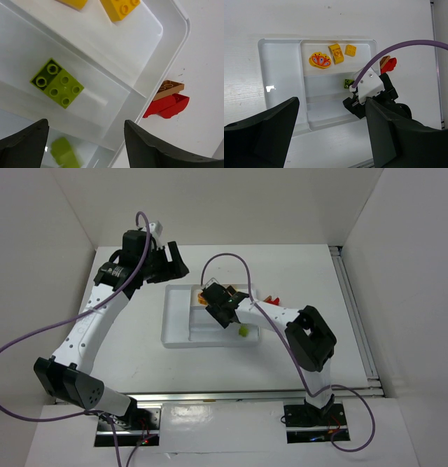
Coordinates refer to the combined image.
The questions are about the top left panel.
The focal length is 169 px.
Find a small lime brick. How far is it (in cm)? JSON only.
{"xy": [66, 155], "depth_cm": 19.7}
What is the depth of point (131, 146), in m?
0.122
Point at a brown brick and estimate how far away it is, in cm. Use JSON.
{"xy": [168, 91], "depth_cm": 23.9}
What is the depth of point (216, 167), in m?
0.043
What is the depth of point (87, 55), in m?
0.188
